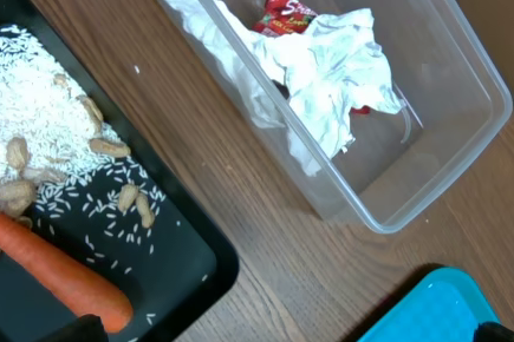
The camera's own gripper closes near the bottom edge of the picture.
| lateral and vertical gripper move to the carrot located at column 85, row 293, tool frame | 5.6 in to the left, 4.0 in down |
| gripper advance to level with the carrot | 5.4 in |
